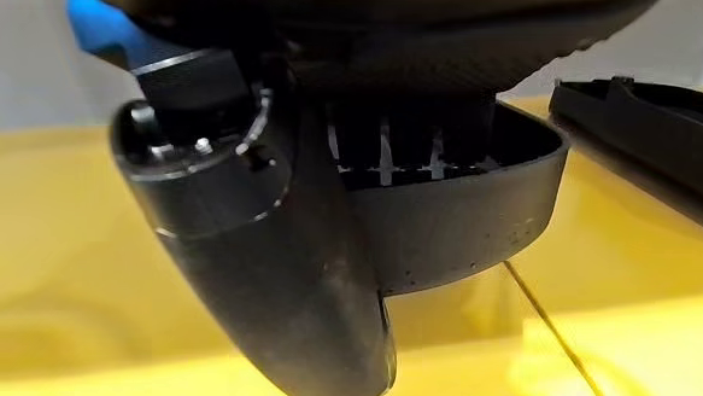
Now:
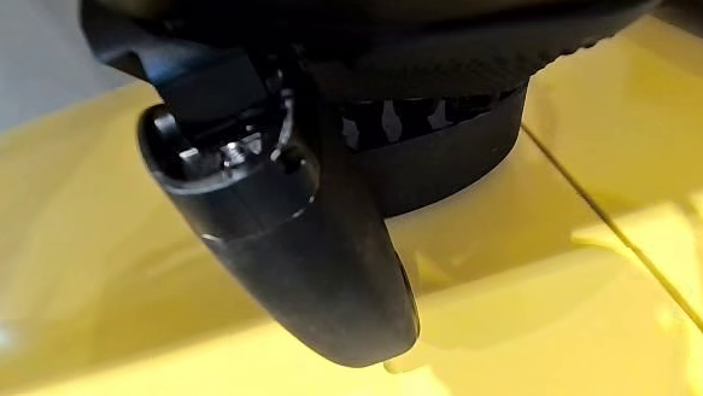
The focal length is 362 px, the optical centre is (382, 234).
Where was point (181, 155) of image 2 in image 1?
on the gripper
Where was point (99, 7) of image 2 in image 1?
on the gripper
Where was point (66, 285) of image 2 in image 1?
out of view
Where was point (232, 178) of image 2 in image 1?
moved
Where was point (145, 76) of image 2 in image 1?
on the gripper
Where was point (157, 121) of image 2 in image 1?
on the gripper
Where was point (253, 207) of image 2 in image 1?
on the gripper
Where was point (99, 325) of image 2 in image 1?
out of view
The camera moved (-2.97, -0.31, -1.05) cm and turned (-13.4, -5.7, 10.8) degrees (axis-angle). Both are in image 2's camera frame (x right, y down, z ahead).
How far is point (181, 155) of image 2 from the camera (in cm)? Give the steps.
Same point in image 1: it moves with the camera, so can't triangulate
Depth by eye: about 5.4 cm
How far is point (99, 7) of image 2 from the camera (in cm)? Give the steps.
Same point in image 1: it moves with the camera, so can't triangulate
Depth by eye: about 4.8 cm
